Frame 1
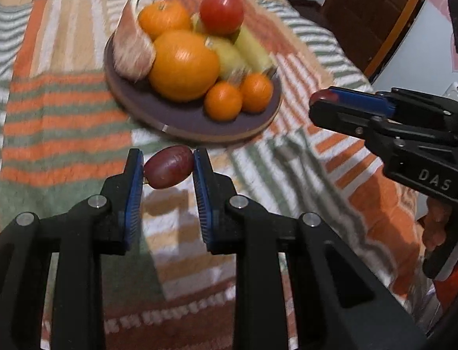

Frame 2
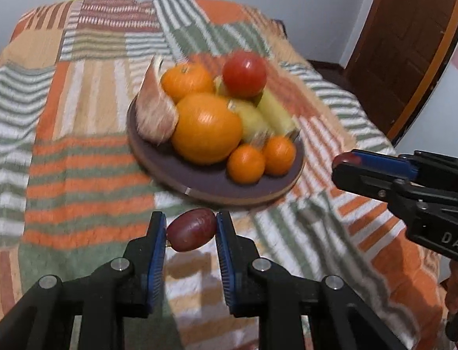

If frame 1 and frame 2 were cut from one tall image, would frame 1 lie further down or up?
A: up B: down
B: down
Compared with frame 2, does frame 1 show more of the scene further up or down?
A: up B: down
B: down
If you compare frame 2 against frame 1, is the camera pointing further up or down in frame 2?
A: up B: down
A: up
